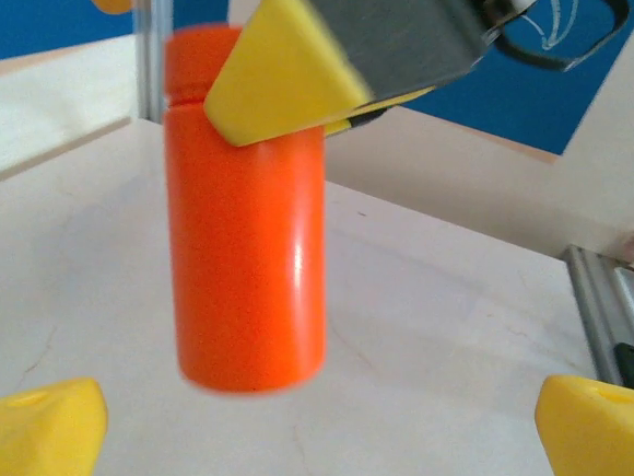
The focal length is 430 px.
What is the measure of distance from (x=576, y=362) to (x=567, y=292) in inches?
5.10

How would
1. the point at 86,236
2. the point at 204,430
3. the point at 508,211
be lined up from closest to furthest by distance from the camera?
the point at 204,430 < the point at 86,236 < the point at 508,211

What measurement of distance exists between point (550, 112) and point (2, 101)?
0.697m

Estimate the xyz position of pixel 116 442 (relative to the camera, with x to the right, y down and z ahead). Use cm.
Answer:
(-14.0, 14.3, 29.7)

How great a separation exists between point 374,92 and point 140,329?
341 millimetres

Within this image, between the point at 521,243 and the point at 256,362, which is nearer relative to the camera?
the point at 256,362

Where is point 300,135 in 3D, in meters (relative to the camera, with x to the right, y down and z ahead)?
(-0.005, -0.030, 0.128)

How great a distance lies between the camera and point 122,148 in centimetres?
63.6

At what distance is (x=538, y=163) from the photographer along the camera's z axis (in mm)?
621

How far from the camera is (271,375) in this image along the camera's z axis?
13.0 centimetres

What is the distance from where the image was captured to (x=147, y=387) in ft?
1.098

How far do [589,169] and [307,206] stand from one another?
0.617m

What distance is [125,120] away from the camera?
2.380ft

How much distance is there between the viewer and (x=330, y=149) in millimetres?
707

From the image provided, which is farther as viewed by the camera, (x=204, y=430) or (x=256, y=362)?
(x=204, y=430)

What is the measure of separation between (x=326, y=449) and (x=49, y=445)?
0.284 meters

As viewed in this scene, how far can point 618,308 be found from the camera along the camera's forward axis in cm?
54.7

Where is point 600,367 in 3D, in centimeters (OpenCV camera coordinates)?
(30.3, 13.8, 45.7)

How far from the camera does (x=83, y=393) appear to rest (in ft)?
0.277

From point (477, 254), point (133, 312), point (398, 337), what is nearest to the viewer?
point (133, 312)

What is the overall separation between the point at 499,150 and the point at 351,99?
0.591 metres

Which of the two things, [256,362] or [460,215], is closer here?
[256,362]

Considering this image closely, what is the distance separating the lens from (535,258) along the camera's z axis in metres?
0.609
